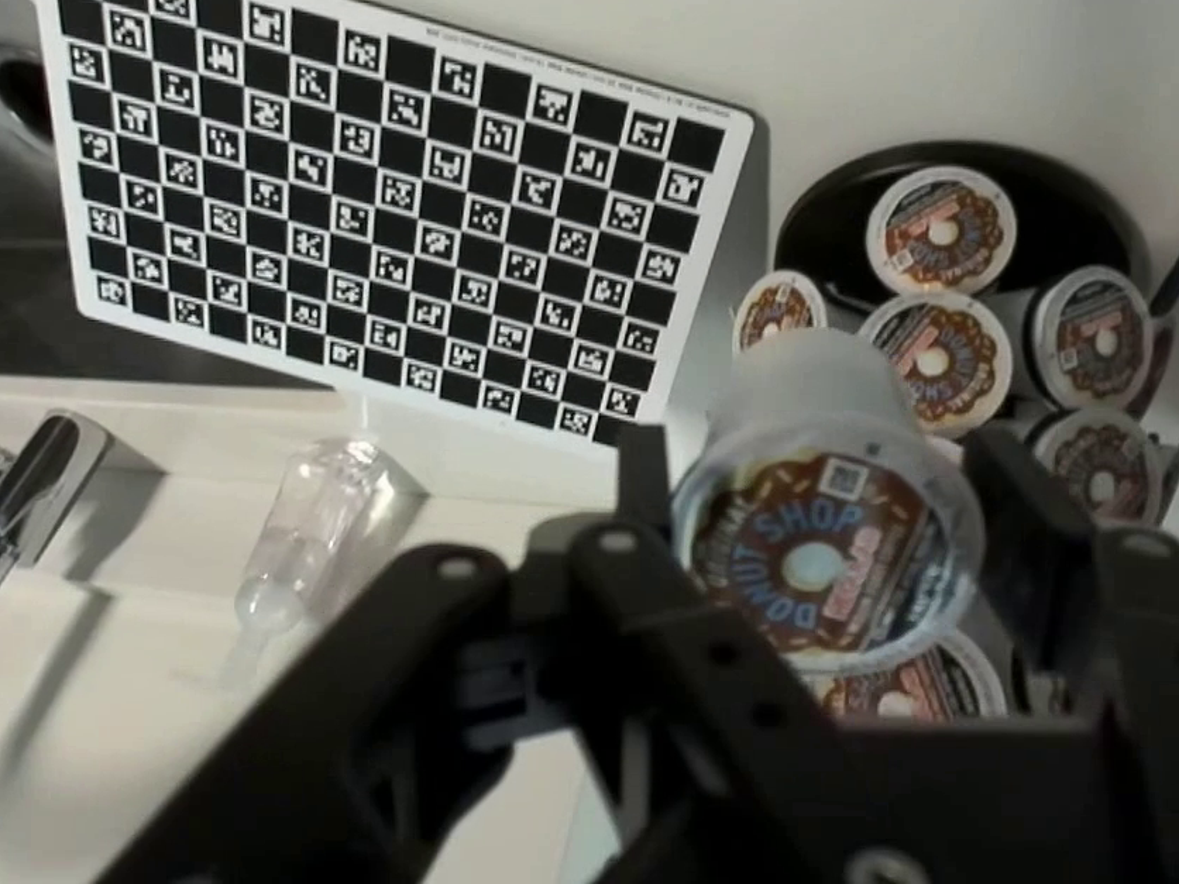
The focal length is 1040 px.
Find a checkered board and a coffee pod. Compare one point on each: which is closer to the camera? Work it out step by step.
Checkered board: pixel (395, 209), depth ≈ 45.8 cm
Coffee pod: pixel (939, 233), depth ≈ 35.8 cm
Depths: 35.8 < 45.8
Answer: coffee pod
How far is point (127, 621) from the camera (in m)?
0.80
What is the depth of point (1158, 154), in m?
0.38
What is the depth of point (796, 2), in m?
0.36
